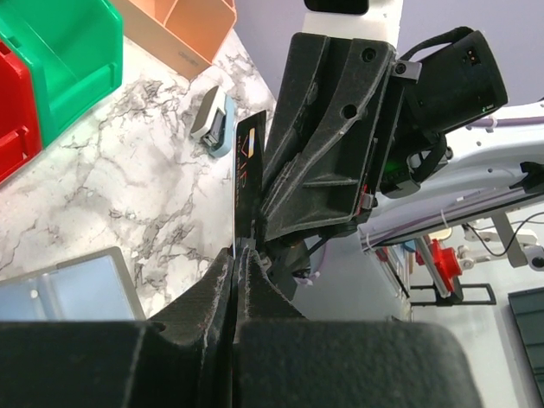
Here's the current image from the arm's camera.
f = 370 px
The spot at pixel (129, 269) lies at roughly 13 inches from the camera.
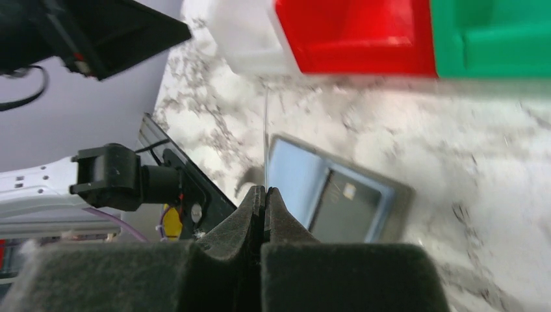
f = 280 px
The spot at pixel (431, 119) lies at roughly 8 inches from the camera.
